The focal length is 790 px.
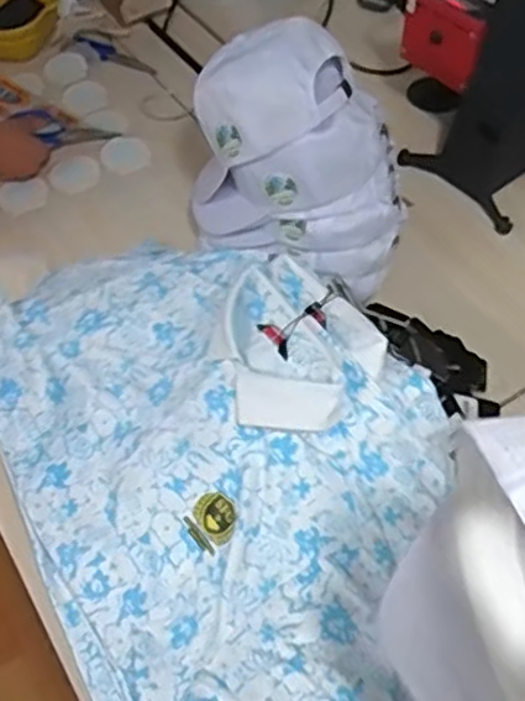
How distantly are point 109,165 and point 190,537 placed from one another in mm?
617

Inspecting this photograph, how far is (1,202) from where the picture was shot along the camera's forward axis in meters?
1.09

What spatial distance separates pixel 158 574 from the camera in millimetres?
743

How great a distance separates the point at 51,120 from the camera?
42.61 inches

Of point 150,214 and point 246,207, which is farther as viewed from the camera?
point 150,214

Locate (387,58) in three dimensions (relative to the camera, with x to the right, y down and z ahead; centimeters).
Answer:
(21.1, -49.8, 133.6)

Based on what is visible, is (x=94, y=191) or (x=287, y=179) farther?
(x=94, y=191)

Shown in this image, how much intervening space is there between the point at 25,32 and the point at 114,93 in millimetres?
192

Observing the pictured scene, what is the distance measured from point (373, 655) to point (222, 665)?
12.7cm

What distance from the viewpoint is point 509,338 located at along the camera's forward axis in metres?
1.03

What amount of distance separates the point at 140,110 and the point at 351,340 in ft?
2.11

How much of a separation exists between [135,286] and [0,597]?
894 millimetres

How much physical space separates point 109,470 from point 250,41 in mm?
468

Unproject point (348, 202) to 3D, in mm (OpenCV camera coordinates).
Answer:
(95, -165, 869)

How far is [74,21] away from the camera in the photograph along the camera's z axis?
4.303ft

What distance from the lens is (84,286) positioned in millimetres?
884

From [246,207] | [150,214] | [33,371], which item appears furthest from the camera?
[150,214]

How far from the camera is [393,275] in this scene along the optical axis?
3.596 feet

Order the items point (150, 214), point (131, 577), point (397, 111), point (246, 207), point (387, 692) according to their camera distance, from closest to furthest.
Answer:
point (387, 692) < point (131, 577) < point (246, 207) < point (150, 214) < point (397, 111)

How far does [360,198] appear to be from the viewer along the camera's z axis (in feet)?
2.85

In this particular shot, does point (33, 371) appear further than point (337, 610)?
Yes

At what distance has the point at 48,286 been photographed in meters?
0.89

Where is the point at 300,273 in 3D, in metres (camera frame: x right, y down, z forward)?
(0.038, -0.079, 0.803)
